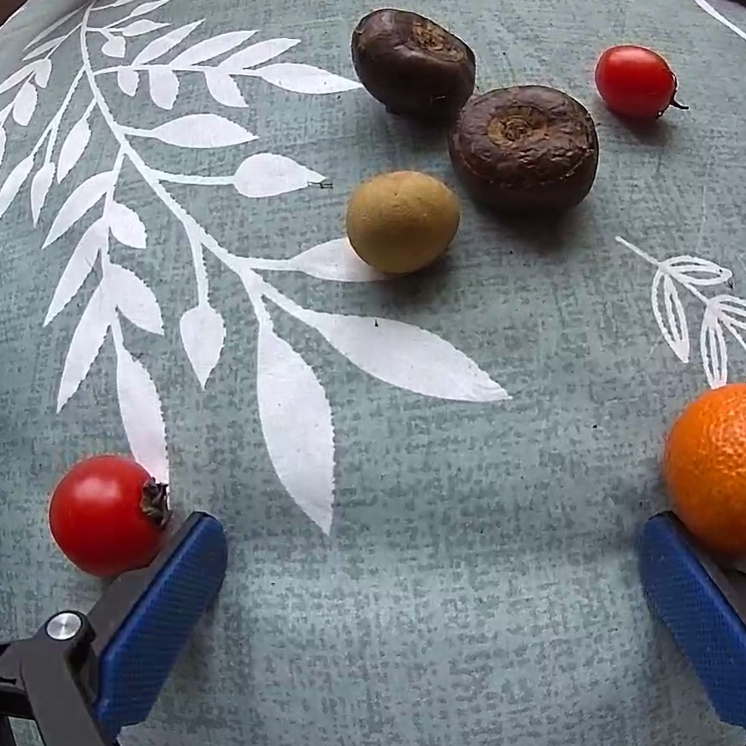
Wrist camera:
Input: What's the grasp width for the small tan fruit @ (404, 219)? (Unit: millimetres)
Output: Close to 27 millimetres.
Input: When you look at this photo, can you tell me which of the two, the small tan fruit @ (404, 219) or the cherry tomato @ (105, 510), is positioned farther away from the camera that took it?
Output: I think the small tan fruit.
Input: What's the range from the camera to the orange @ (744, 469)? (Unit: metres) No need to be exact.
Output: Approximately 0.08 metres.
